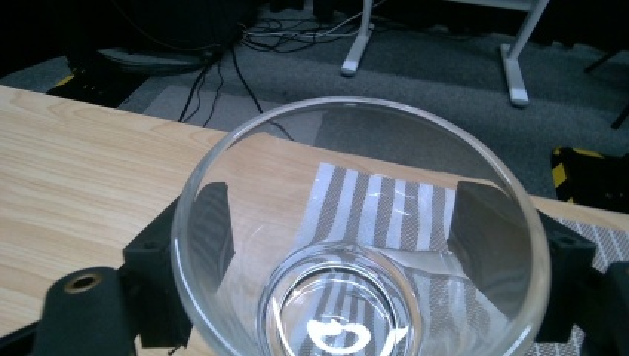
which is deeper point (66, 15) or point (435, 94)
Point (435, 94).
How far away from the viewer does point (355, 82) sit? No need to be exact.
1.5 m.
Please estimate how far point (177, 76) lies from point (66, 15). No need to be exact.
0.4 m.
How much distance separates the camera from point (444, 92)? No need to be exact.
1.5 m.
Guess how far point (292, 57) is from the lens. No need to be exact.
1.6 m.
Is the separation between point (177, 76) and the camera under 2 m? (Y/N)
Y.
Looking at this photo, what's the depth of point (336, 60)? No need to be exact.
1.6 m.
